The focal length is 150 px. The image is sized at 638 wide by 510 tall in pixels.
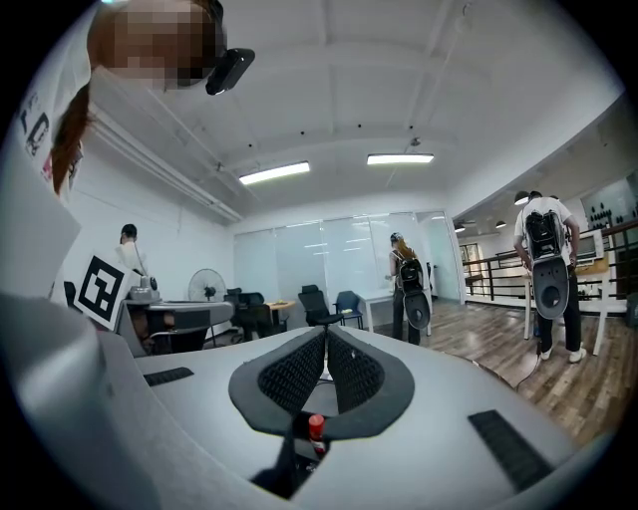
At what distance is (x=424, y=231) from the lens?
326.5 centimetres

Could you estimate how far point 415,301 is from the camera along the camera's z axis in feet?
5.50

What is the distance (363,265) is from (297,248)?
144.1cm

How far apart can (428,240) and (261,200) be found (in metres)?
4.16

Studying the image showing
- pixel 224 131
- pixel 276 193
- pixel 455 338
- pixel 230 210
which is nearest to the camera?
pixel 455 338

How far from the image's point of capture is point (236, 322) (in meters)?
1.53

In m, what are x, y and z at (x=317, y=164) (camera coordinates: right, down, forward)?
(-0.209, -1.970, 3.048)

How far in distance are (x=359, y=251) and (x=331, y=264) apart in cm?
64.6

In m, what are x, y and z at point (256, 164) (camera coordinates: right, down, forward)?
(-1.480, -1.878, 2.742)

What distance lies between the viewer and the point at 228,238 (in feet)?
11.13

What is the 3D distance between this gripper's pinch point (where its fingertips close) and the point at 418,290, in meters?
2.02

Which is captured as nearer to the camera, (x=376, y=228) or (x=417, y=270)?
(x=417, y=270)

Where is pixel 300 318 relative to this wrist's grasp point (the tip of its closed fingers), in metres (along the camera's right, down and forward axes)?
(-0.534, 1.271, 2.821)

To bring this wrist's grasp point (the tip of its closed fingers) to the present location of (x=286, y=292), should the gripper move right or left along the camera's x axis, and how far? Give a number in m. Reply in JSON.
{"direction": "left", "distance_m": 0.841}

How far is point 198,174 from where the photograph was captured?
7.604 ft

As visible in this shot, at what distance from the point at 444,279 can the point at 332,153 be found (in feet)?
12.98

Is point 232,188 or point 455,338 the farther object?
point 232,188

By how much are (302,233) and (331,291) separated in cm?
138.7

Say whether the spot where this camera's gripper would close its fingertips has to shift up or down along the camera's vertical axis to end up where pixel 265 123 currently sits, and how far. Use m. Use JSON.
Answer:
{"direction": "up", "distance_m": 2.327}

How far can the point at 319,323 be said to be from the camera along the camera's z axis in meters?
2.18

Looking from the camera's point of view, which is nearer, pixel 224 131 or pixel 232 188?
pixel 224 131

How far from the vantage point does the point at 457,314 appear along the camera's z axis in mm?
2289

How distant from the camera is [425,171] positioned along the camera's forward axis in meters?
3.23

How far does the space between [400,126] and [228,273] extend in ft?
16.04

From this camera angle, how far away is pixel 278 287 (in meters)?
3.09

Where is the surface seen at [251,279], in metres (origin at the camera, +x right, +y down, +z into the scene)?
(-1.700, 0.580, 3.176)

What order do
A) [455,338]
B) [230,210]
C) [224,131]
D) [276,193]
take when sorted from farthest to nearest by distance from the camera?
[276,193]
[230,210]
[224,131]
[455,338]
